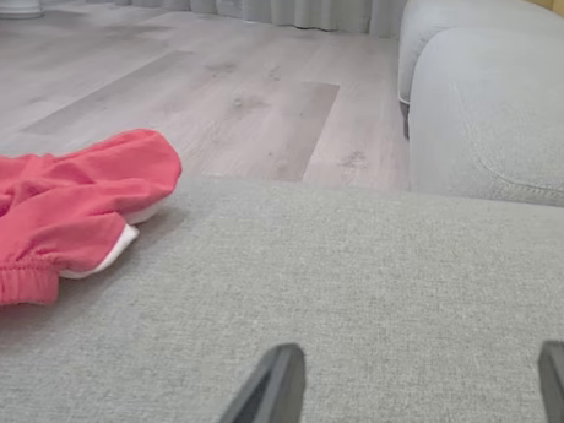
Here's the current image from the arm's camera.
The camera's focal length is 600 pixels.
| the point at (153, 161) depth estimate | 38.1 cm |
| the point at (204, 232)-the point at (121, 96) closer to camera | the point at (204, 232) |
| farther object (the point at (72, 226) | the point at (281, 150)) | the point at (281, 150) |
